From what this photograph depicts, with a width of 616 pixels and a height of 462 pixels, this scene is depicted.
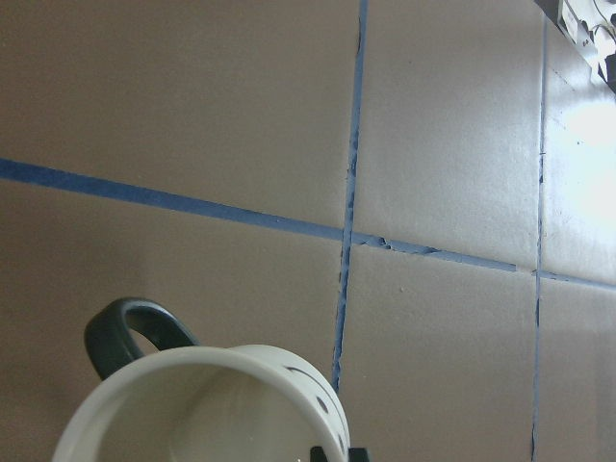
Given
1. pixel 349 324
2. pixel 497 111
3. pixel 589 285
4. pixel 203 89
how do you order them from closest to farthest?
pixel 203 89 < pixel 349 324 < pixel 497 111 < pixel 589 285

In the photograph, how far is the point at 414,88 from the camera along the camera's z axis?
0.445m

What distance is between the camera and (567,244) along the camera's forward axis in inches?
27.35

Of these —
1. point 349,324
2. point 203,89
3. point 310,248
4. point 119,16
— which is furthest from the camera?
point 349,324

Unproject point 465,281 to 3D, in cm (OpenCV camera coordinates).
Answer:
(17.5, 5.4, 49.7)

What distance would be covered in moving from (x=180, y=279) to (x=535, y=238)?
0.521 m

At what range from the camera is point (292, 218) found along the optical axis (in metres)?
0.340

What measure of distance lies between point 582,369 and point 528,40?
51.9 centimetres

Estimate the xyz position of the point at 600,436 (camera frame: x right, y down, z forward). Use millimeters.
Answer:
(510, 356, 774)

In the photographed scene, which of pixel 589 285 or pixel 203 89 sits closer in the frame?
pixel 203 89

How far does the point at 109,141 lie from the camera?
0.836 feet

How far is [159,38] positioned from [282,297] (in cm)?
19.2

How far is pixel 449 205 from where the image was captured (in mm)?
481

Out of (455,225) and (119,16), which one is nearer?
(119,16)

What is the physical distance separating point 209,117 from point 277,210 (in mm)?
81

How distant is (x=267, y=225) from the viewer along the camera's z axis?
32.5 centimetres

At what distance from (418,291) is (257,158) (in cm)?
21.8

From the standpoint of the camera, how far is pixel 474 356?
507 millimetres

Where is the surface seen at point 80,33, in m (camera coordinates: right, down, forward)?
(-0.126, -0.110, 0.246)

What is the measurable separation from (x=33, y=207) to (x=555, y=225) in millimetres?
672

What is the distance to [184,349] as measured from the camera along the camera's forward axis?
0.147 metres

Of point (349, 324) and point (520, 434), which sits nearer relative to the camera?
point (349, 324)

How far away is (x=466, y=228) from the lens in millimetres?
501
